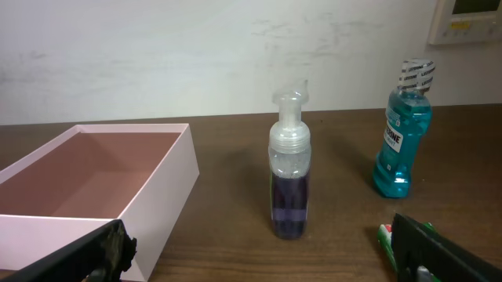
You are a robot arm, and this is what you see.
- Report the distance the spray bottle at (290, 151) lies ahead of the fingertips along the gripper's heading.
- It's 0.140 meters.
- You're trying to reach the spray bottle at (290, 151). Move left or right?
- right
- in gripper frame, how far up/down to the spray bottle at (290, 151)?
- You'd move 0.037 meters down.
